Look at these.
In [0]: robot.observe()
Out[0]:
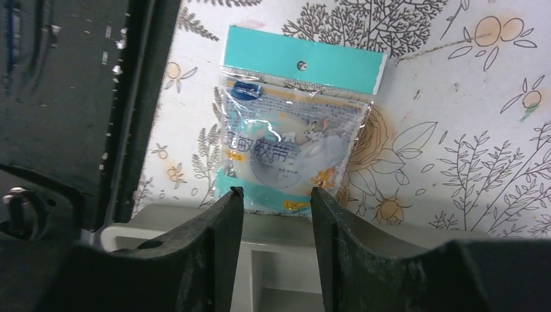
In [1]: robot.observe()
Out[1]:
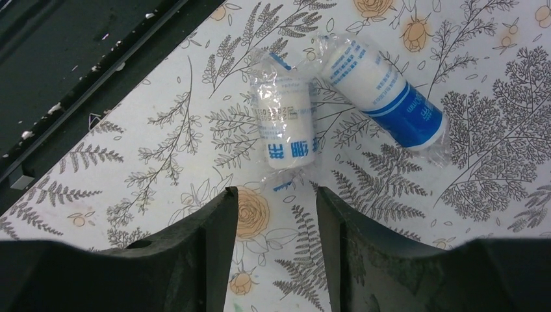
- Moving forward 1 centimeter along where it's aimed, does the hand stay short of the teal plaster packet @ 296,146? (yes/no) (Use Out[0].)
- yes
